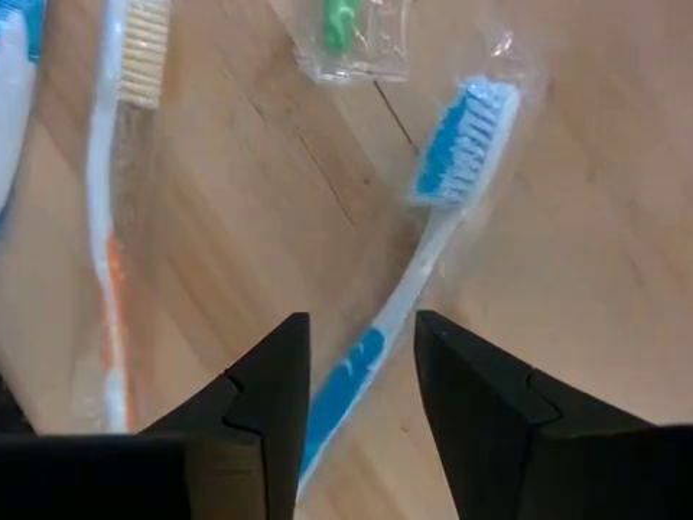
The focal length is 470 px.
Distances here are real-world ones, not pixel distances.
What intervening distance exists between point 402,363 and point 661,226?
0.231 feet

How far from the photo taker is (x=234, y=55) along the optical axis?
124 mm

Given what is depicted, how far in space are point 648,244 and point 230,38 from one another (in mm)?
118

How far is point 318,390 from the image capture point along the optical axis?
12.9cm

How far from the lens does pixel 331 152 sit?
123mm

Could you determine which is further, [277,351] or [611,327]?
[611,327]

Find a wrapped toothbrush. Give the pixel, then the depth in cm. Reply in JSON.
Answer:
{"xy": [389, 325], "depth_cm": 12.0}

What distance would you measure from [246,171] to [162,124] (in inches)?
1.14

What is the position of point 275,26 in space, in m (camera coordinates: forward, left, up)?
(0.121, 0.019, 0.061)

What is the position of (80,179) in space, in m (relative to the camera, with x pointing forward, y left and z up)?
(0.133, 0.077, 0.023)

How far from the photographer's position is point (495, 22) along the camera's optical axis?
11.3 centimetres

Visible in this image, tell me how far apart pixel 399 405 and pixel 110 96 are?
0.12 m

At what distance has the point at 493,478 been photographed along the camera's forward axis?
0.07 metres

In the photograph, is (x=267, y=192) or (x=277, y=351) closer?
(x=277, y=351)

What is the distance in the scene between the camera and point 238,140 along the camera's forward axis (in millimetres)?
127

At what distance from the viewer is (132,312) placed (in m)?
0.14

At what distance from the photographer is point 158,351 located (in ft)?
0.46

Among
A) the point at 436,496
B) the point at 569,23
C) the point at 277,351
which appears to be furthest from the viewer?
the point at 436,496
